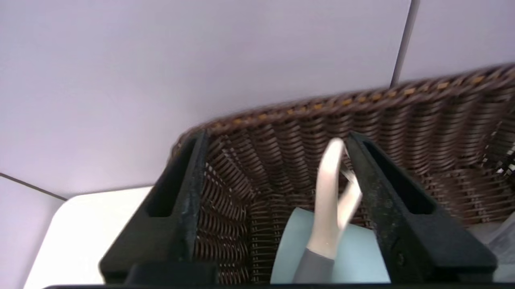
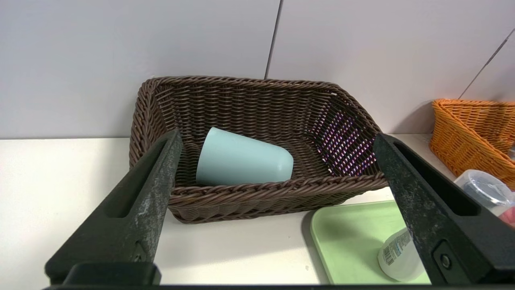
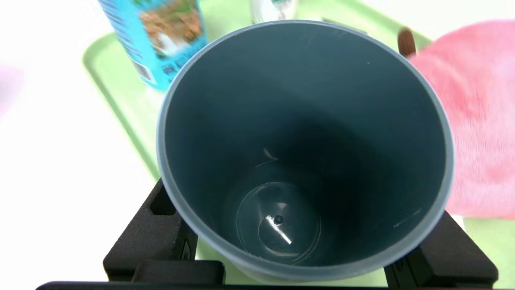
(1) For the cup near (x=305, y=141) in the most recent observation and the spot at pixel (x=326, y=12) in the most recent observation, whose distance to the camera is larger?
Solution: The spot at pixel (x=326, y=12) in the most recent observation
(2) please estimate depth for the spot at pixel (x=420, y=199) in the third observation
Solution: 74mm
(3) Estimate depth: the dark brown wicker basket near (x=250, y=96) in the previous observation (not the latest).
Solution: 378mm
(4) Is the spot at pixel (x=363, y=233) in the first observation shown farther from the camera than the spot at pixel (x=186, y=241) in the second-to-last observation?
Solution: No
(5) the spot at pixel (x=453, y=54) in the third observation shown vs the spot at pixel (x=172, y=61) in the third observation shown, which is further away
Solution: The spot at pixel (x=172, y=61) in the third observation shown
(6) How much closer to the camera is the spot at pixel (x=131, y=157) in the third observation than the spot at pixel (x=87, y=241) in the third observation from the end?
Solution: 91mm
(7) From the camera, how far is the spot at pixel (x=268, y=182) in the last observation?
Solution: 175mm
